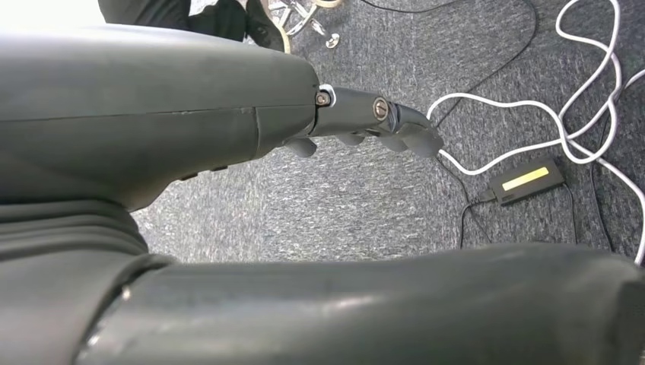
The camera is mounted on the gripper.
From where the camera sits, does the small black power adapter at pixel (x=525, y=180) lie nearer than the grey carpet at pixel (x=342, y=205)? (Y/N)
Y

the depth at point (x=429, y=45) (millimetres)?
approximately 550 millimetres

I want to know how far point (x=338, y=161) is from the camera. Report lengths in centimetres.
approximately 61.1 centimetres

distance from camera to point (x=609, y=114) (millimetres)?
approximately 409 millimetres

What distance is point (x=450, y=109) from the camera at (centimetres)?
approximately 51.7 centimetres

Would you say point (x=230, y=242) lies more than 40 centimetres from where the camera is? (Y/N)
Y

